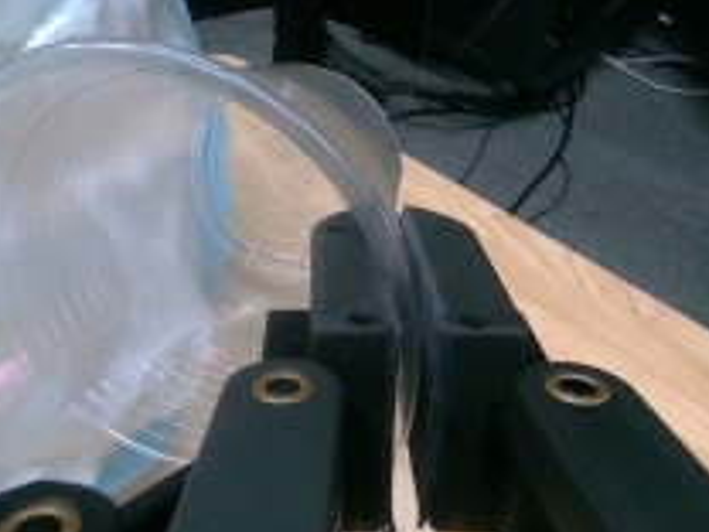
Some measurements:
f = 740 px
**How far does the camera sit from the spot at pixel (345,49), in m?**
1.721m

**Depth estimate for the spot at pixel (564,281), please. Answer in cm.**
49.4cm

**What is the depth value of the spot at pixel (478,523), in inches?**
3.3in

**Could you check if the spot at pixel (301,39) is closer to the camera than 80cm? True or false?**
False

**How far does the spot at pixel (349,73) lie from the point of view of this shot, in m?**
1.684m

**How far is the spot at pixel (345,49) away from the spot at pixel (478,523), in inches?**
67.8in

